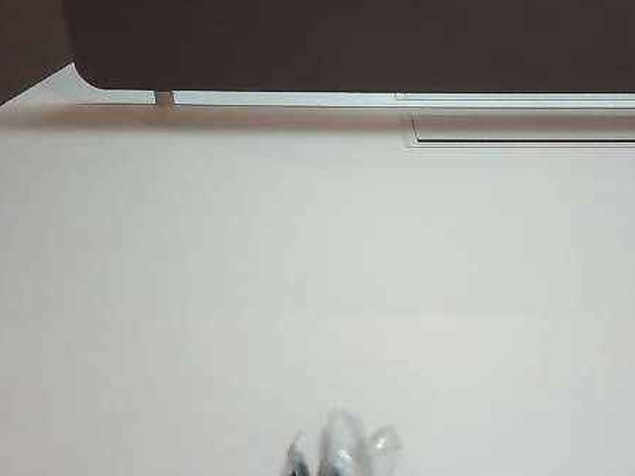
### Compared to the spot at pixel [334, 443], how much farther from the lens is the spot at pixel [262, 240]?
19.2 centimetres

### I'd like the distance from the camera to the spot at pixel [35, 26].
285.4 centimetres

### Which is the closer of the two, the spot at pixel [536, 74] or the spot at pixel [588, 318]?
The spot at pixel [588, 318]

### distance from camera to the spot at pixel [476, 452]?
31.5 centimetres

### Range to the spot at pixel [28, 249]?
51.5 centimetres

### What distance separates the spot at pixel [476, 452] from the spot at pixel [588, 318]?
14.5 centimetres

